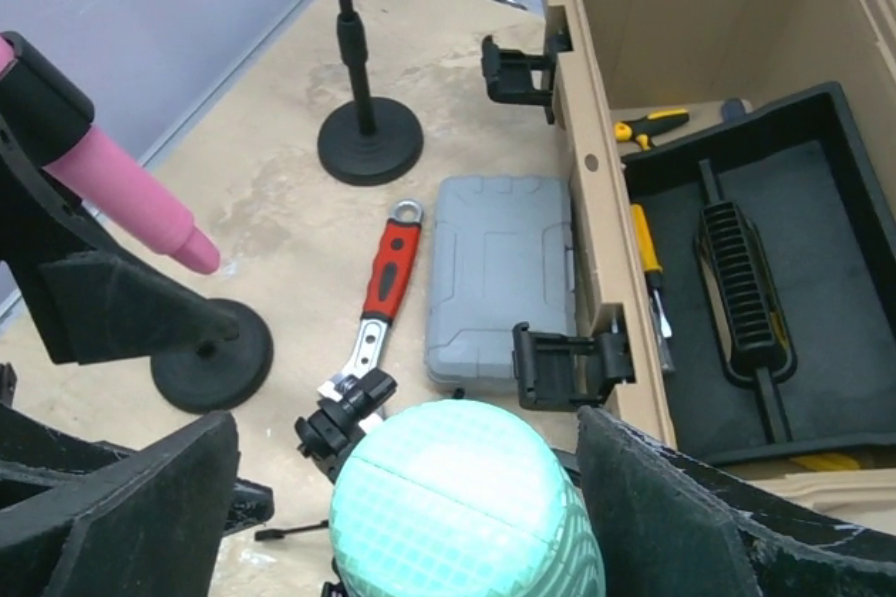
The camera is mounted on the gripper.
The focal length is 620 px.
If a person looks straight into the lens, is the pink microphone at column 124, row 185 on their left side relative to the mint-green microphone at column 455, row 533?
no
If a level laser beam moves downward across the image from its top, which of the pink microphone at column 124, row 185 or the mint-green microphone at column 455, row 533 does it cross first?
the pink microphone
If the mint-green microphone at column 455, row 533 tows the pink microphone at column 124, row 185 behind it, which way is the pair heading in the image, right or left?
right
